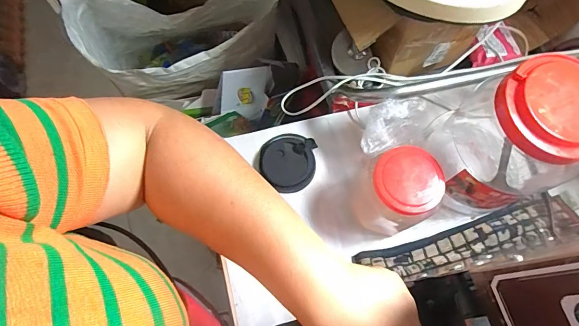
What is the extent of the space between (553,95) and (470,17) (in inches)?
5.57

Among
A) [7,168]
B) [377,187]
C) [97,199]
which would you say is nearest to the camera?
[7,168]

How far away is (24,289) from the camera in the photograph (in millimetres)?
184

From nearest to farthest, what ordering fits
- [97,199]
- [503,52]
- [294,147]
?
[97,199] < [294,147] < [503,52]

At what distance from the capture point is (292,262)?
25.1 cm

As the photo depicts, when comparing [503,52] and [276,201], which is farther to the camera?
[503,52]

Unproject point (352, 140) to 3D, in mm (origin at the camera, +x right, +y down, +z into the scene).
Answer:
(104, -37, 589)

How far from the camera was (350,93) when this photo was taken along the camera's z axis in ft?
1.785

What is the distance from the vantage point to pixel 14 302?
0.179m

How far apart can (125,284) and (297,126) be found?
42.0 cm

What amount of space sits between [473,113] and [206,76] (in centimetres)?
57.7

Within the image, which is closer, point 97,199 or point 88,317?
point 88,317

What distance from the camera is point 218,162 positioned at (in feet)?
0.930

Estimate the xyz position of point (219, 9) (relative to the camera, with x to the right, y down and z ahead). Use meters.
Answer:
(-0.177, -0.389, 0.908)

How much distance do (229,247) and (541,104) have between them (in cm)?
35.7

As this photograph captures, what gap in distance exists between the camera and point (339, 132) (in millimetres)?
597

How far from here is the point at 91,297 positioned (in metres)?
0.207

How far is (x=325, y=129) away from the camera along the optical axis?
0.602 metres

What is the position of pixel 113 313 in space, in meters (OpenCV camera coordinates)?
(-0.104, 0.089, 0.214)

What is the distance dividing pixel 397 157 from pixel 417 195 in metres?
0.055

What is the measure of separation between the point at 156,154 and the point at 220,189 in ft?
0.187

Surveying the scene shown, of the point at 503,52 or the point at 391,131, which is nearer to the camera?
the point at 391,131

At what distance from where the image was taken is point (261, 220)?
26.6 cm
